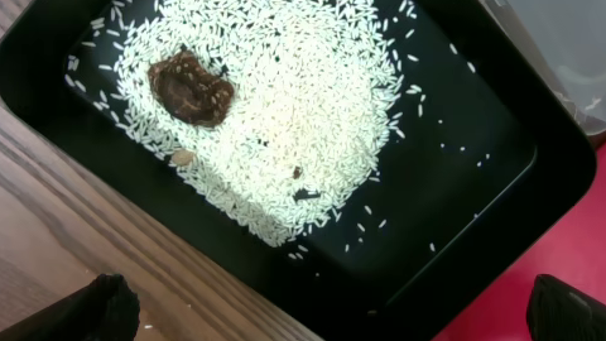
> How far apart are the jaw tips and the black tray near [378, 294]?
About 20.0 centimeters
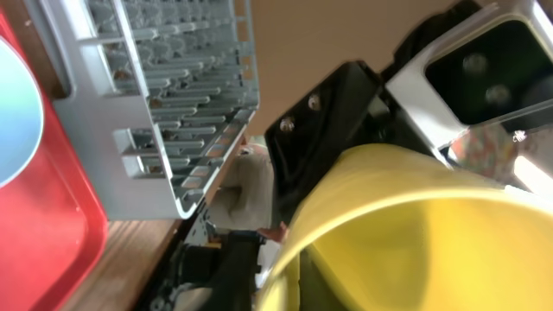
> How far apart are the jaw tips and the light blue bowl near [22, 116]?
About 23.7 centimeters
